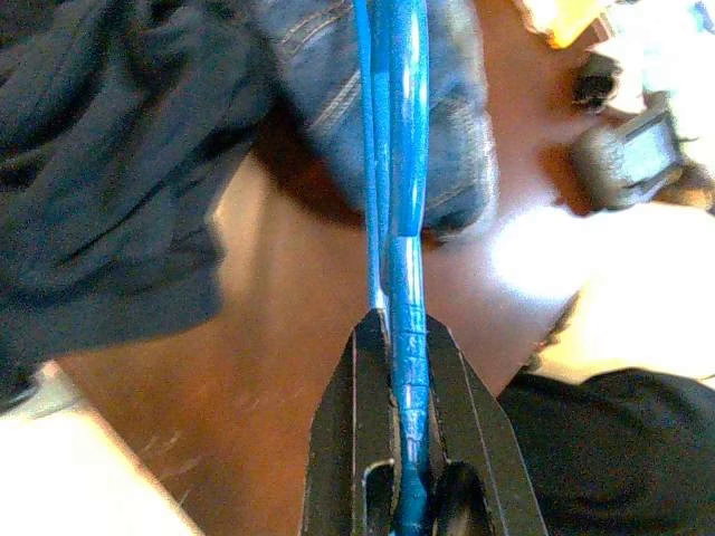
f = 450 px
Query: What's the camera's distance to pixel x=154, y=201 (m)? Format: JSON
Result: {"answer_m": 0.234}
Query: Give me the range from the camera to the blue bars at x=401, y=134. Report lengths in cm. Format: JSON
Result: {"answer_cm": 7.8}
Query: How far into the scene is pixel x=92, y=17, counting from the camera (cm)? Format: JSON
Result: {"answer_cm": 20.3}
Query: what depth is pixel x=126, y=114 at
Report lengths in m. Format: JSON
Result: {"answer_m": 0.210}
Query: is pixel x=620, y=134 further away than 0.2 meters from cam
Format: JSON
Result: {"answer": true}
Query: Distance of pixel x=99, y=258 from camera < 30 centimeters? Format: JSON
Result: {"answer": true}
